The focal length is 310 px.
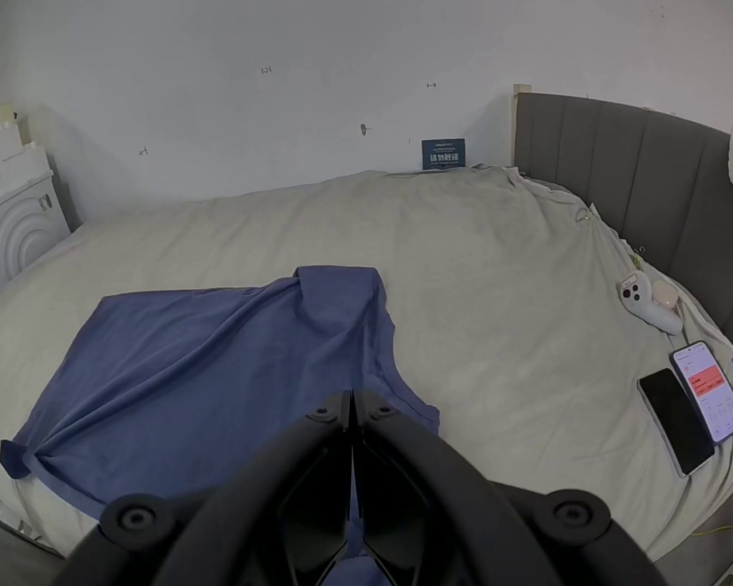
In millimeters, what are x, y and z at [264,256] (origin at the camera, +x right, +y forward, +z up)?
(-220, 633, 77)

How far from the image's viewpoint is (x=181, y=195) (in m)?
1.154

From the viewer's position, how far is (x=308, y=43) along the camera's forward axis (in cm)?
83.7

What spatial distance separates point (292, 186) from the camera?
116.4cm

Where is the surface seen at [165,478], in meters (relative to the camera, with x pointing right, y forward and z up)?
(-0.221, 0.258, -0.217)

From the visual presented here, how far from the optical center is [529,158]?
0.879 meters

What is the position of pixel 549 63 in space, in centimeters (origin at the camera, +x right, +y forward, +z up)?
(76.5, 85.9, 90.7)

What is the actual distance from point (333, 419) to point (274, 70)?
121.2cm

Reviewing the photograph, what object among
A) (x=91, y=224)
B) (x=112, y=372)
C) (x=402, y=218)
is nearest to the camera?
(x=112, y=372)

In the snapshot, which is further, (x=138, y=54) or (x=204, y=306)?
(x=138, y=54)

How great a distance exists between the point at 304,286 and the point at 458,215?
0.427 m

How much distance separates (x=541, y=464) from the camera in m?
0.255

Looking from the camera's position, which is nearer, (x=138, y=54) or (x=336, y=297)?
(x=336, y=297)

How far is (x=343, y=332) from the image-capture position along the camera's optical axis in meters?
0.410

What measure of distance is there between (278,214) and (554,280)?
27.99 inches

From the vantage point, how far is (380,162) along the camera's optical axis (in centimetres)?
112.5

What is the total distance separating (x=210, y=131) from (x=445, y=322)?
3.799 ft

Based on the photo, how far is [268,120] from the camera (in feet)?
3.293

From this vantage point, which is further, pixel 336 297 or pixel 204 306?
pixel 204 306

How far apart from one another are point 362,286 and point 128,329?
0.440 m

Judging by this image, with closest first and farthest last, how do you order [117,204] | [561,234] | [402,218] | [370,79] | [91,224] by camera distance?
[561,234] → [402,218] → [370,79] → [91,224] → [117,204]

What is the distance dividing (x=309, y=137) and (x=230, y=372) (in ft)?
3.203

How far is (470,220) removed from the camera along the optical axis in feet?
2.194
